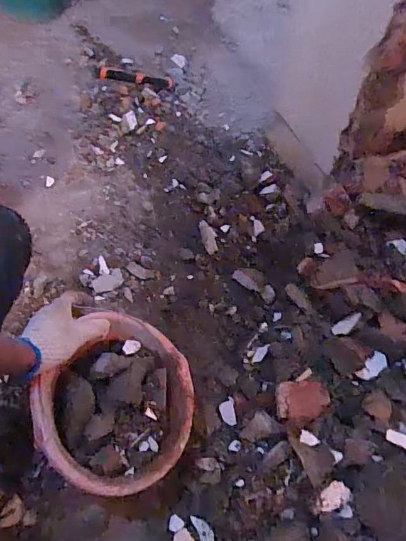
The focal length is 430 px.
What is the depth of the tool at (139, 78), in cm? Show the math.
Edge pixels: (97, 71), (172, 86)
Physical size across the line of sight ≈ 21.9 cm
Size in pixels = sqrt((172 - 97)^2 + (86 - 71)^2) = 76 px
Depth = focal length * physical size / size in pixels = 430 * 21.9 / 76 = 123.9 cm
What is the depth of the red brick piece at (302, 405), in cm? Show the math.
Edge pixels: (276, 402), (330, 402)
Physical size across the line of sight ≈ 9.3 cm
Size in pixels = 330 - 276 = 54 px
Depth = focal length * physical size / size in pixels = 430 * 9.3 / 54 = 74.1 cm
